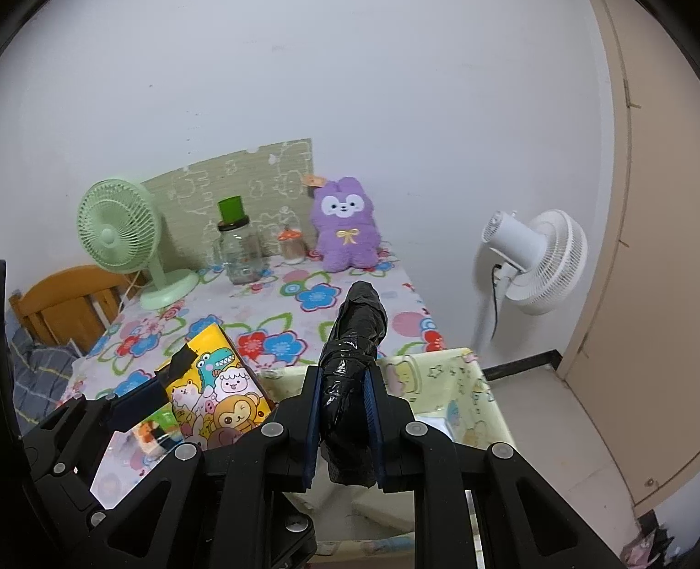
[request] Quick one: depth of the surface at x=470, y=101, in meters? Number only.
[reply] 0.565
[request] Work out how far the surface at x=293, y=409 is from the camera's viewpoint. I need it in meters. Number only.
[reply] 0.086
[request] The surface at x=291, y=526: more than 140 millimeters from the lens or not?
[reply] no
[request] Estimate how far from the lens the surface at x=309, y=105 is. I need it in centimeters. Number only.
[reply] 54.9
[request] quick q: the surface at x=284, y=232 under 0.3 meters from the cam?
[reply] no
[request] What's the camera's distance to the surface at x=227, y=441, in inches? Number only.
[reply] 4.1
